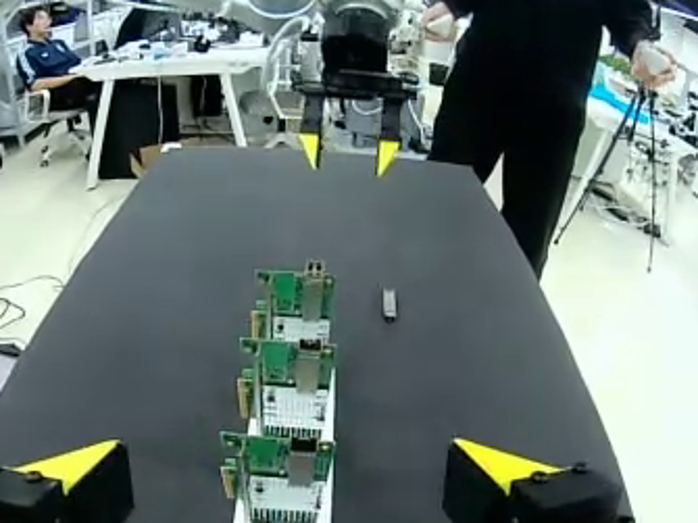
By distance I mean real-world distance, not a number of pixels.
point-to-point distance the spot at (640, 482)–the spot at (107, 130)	3.1 m
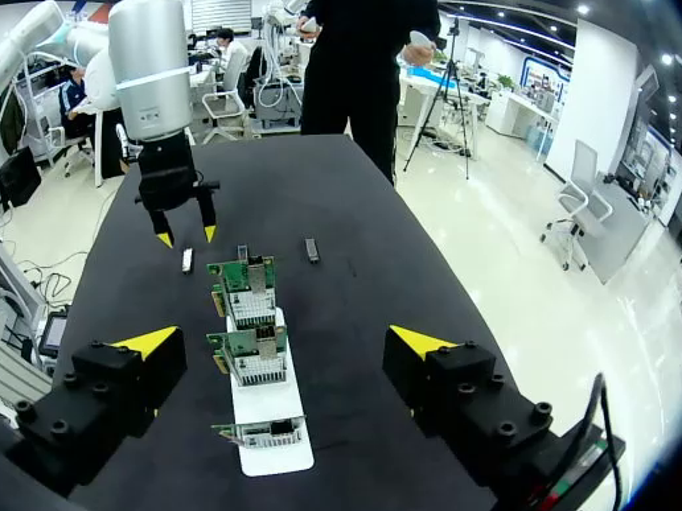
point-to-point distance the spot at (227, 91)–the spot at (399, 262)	1.9 m
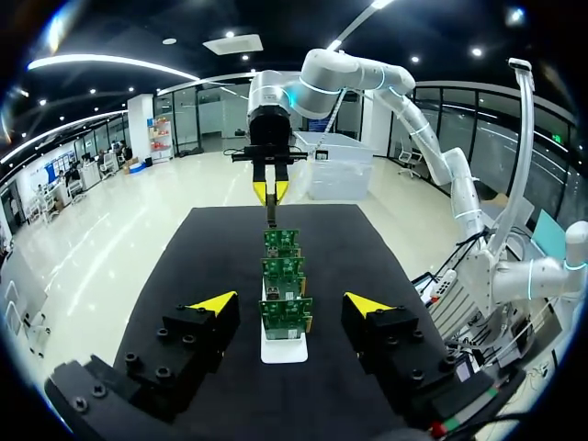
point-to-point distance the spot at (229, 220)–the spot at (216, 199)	2.1 m
